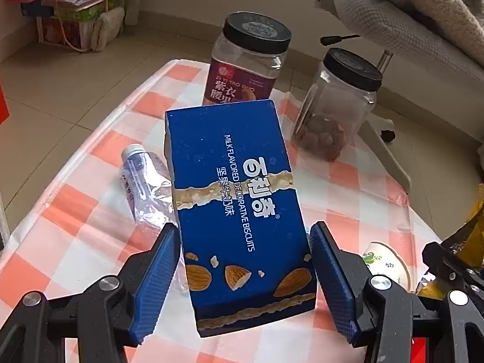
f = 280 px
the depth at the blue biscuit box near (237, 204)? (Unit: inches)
roughly 4.6 inches
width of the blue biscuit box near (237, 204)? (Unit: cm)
roughly 5.2 centimetres
